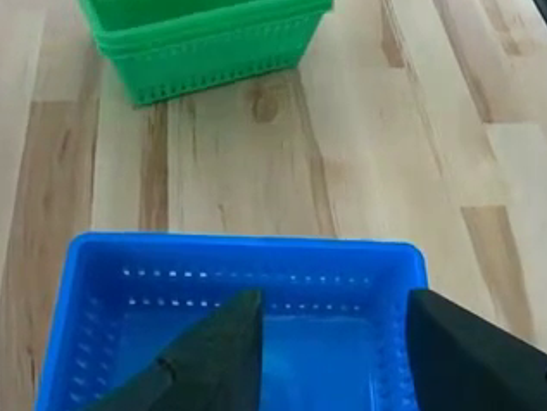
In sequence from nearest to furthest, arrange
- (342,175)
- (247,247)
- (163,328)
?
(247,247) → (163,328) → (342,175)

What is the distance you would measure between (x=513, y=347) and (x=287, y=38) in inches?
12.88

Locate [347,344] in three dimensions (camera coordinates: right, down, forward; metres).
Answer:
(0.039, 0.073, 0.292)

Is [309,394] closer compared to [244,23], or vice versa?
[309,394]

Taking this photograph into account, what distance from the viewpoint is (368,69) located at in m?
0.42

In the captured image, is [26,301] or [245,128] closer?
[26,301]

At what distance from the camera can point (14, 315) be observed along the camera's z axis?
0.973ft

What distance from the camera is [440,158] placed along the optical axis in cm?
38.0

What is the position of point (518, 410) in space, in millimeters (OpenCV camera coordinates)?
(29, 24, 63)

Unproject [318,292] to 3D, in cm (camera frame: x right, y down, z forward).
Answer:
(2.3, 4.4, 27.9)

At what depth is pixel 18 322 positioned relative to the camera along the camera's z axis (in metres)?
0.29

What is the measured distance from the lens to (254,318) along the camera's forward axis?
3.53 inches

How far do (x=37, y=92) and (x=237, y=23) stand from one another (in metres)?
0.15

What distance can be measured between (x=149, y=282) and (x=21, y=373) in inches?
3.24

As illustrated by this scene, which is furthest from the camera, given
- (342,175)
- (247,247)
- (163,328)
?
(342,175)

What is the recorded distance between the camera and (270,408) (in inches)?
10.79

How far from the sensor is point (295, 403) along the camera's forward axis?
0.28 metres

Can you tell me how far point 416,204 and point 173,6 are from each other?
0.792 feet

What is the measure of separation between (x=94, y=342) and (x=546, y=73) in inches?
15.31

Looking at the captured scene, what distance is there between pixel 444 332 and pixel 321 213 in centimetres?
26.4

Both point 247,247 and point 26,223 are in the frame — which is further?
point 26,223

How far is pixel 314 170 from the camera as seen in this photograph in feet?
1.20

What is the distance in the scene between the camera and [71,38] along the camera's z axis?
411 mm
